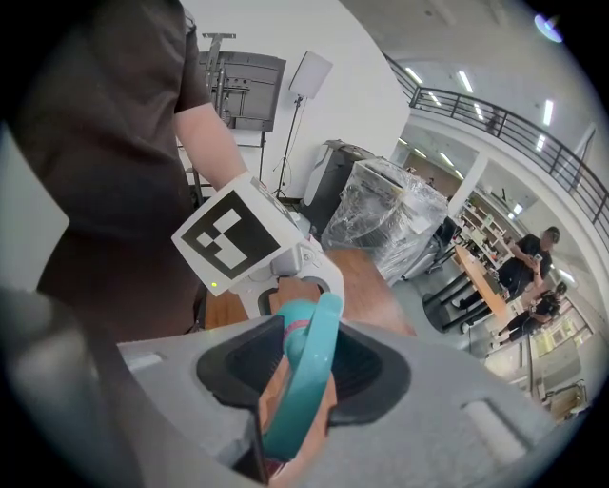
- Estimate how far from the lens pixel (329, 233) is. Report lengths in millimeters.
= 1113
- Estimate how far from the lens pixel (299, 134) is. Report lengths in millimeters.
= 1401
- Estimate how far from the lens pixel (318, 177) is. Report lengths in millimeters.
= 1556
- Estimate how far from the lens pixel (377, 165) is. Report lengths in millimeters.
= 747
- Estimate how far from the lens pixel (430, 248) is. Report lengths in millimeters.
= 1113
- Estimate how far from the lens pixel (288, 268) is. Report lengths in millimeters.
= 115
